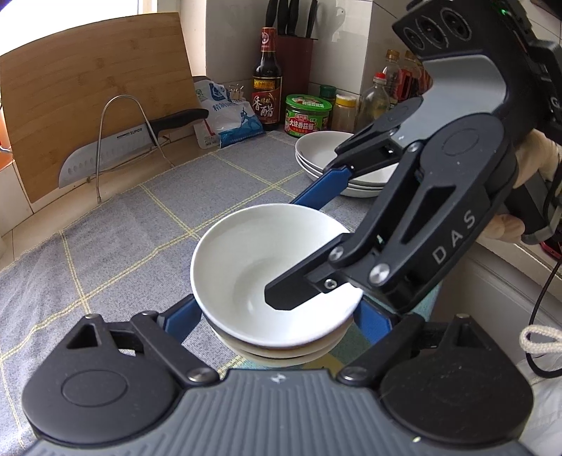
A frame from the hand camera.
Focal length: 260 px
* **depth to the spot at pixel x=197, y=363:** 2.5 inches.
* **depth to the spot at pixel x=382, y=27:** 17.6 inches.
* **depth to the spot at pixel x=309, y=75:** 23.5 inches.
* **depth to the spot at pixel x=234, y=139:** 19.5 inches.
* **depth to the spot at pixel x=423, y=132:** 4.2 inches.
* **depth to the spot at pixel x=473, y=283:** 17.9 inches.
